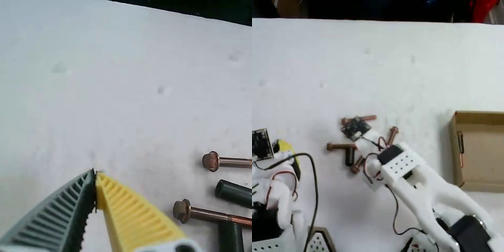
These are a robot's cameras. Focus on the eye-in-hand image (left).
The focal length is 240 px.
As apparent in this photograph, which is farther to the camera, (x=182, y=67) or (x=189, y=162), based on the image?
(x=182, y=67)

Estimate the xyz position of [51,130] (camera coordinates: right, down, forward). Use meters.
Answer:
(-0.084, 0.005, 0.261)

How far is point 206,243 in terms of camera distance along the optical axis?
0.209 metres

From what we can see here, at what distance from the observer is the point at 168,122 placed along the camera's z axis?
0.287m

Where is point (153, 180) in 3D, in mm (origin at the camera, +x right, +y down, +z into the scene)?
(27, 55, 240)

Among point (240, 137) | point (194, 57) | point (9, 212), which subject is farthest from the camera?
point (194, 57)

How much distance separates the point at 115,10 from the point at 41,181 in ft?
1.091

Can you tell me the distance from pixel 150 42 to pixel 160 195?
0.248 meters

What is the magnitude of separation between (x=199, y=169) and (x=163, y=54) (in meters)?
0.190

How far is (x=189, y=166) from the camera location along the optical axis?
0.830 ft

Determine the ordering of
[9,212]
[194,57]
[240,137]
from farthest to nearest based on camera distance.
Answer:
[194,57] > [240,137] > [9,212]

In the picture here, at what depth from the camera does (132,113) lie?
29.1cm

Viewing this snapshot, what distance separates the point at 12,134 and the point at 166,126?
17.5 cm

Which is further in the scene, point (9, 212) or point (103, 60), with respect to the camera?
point (103, 60)

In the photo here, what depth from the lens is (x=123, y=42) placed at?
37.5 cm

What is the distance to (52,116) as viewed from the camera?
273 mm

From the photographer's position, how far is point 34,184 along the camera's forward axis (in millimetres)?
222

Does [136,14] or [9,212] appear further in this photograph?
[136,14]

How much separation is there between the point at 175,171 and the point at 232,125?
96 millimetres

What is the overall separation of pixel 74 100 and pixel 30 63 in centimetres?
10.2

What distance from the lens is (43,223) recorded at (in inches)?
3.36

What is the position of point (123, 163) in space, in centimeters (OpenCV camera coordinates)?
(-0.3, 4.0, 24.9)

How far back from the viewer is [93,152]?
0.252 metres
